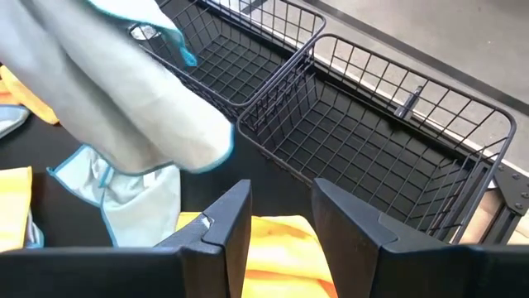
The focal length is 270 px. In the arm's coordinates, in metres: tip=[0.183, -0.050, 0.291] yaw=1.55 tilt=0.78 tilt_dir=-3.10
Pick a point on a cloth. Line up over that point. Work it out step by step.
Cloth: at (287, 268)
Where the gripper would land: (283, 245)
Gap right in the picture ≈ 0.004 m
Gap up in the picture ≈ -0.028 m
Picture right, in the arm's axes = (cos(yaw), sin(yaw)) = (cos(1.55), sin(1.55)) = (0.021, 1.000)
Picture up, in the arm's axes = (-sin(yaw), cos(yaw)) = (-1.000, 0.021)
Move = gap right · picture right + gap up · picture up = 0.004 · (0.021, 1.000) + (-0.028) · (-1.000, 0.021) = (0.028, 0.003) m
Target = tip + move = (0.183, -0.050) + (0.028, 0.003) = (0.211, -0.047) m
Length of the move = √(0.028² + 0.003²) = 0.028 m
Lined up already (within 0.02 m)? 0.028 ≥ 0.02, so no
